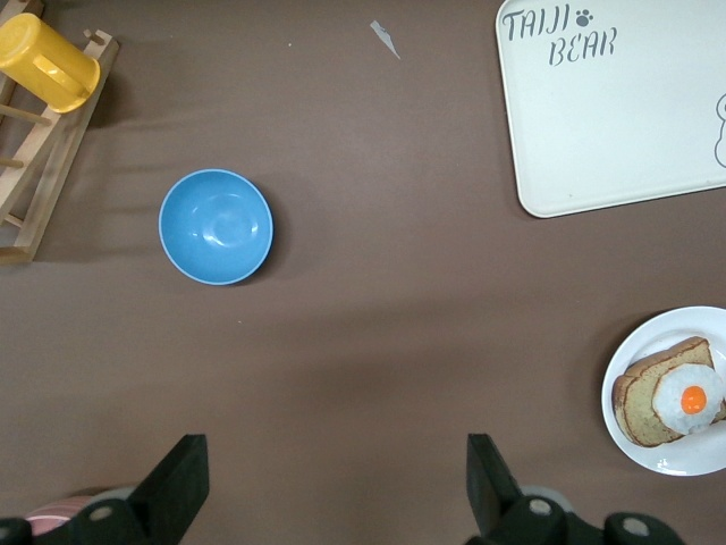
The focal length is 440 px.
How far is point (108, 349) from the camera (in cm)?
58.5
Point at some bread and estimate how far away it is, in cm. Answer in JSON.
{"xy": [633, 388], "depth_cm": 52.2}
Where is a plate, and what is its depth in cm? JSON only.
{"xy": [699, 453], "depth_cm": 55.4}
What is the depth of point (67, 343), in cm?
58.5
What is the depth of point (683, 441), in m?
0.558
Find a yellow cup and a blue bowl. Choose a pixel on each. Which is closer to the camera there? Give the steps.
Yellow cup: at (39, 57), depth ≈ 44.5 cm
Blue bowl: at (216, 218), depth ≈ 54.9 cm
Comparison: 44.5 < 54.9
Answer: yellow cup
